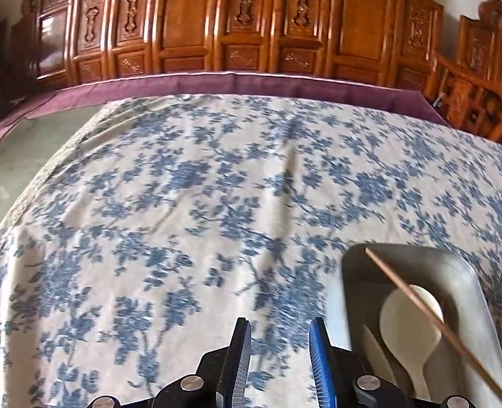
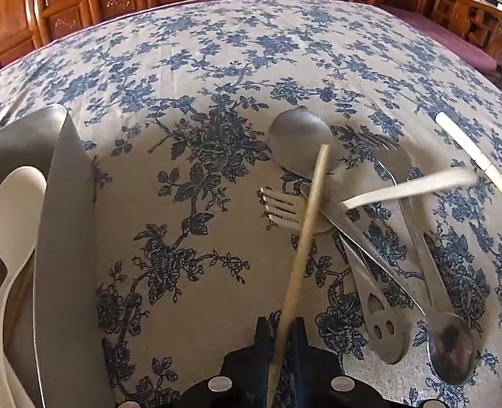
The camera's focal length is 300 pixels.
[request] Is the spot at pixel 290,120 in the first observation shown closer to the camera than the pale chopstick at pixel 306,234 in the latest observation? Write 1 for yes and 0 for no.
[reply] 0
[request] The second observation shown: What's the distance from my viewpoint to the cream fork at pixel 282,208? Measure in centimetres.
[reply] 16.5 cm
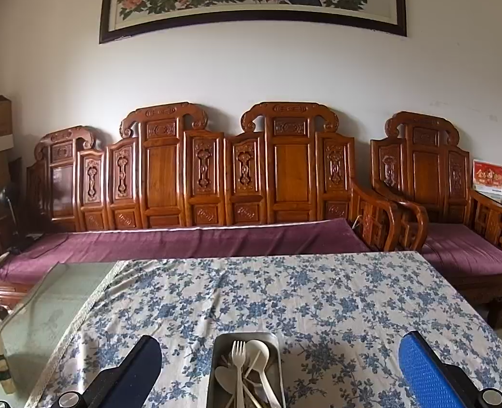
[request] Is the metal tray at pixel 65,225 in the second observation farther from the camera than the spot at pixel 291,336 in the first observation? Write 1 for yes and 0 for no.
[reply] 0
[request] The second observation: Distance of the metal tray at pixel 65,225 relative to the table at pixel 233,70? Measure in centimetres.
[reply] 21.8 cm
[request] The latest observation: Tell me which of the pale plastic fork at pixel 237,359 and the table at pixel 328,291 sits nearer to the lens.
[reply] The pale plastic fork
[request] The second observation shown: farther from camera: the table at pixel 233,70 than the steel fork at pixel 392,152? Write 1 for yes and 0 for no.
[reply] 1
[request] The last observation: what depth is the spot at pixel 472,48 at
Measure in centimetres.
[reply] 137.7 cm
